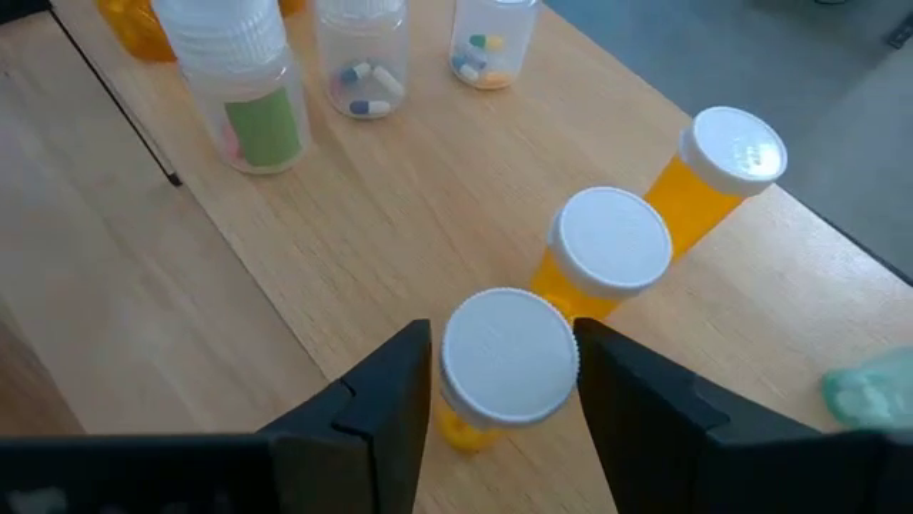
**Give the 3D coordinates of the small cylindrical medicine bottle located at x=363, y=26 relative to the camera origin, in millimetres, with the axis convention x right, y down, z forward.**
[-35, -79, 158]

